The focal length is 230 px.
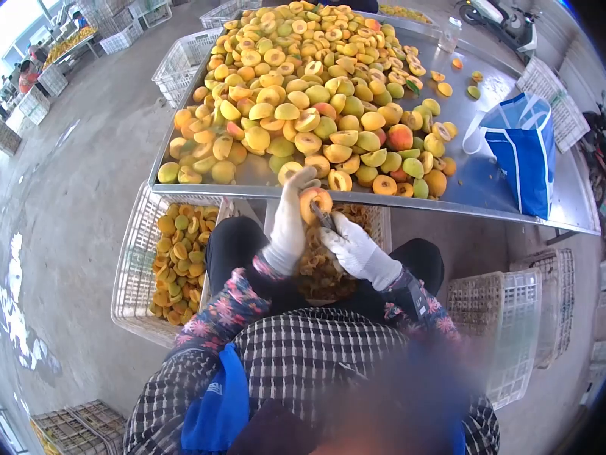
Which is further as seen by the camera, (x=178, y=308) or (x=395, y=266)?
(x=178, y=308)

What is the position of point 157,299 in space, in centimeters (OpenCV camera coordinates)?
(-56.3, 28.6, 75.1)

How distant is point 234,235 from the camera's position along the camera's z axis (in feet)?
1.549

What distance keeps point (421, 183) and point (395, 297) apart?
1.017 feet

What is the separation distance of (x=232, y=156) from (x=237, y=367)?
46.6cm

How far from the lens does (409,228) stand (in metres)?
0.888

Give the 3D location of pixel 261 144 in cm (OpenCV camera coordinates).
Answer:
(-9.3, -18.8, 50.2)

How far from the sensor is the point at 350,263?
33.2 centimetres

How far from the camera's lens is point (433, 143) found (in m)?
0.499

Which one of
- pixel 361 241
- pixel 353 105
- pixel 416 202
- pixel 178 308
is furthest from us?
pixel 178 308

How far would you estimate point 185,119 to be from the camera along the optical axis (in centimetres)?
54.0

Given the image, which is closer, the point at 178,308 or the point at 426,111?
the point at 426,111

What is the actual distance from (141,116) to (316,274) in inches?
58.89

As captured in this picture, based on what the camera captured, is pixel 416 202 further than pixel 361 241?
Yes

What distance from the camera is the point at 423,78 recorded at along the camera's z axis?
2.256 feet

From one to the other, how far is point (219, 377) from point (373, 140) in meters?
0.529

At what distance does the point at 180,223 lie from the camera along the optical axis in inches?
31.12

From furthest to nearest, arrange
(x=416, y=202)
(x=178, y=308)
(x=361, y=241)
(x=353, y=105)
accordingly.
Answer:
(x=178, y=308)
(x=353, y=105)
(x=416, y=202)
(x=361, y=241)

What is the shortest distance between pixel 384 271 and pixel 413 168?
0.930 feet

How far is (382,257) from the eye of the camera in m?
0.342

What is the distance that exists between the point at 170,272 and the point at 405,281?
778 millimetres

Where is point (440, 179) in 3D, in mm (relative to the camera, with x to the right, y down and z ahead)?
(357, -120, 516)

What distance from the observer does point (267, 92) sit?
49.2cm
